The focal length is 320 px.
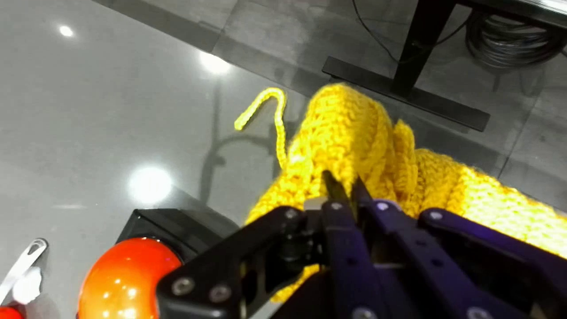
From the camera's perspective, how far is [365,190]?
0.143m

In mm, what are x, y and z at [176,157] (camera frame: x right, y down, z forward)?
(-119, -4, 360)

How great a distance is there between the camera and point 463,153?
116.0cm

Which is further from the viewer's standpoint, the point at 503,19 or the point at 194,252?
the point at 503,19

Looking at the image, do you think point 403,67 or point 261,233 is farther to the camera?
point 403,67

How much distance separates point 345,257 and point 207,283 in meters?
0.038

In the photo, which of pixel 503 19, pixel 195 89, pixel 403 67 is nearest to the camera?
pixel 195 89

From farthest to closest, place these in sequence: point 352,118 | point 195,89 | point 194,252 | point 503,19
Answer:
point 503,19, point 195,89, point 194,252, point 352,118

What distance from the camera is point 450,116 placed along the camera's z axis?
3.838 ft

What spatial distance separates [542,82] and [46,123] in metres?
1.426

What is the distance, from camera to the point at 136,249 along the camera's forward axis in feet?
0.819

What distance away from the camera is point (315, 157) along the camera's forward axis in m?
0.169

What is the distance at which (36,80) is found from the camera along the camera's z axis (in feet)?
1.373

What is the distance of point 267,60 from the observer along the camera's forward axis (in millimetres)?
1357

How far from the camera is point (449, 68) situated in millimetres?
1215

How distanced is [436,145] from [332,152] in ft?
3.771

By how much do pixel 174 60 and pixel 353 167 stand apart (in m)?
0.297

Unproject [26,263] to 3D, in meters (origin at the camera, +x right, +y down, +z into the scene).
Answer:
(-0.288, 0.115, 0.363)

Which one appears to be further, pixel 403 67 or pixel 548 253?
pixel 403 67

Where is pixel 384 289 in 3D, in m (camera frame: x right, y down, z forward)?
(0.026, 0.034, 0.086)

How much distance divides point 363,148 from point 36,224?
1.342 feet

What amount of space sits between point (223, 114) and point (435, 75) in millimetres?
1105

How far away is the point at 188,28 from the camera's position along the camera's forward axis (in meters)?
1.449
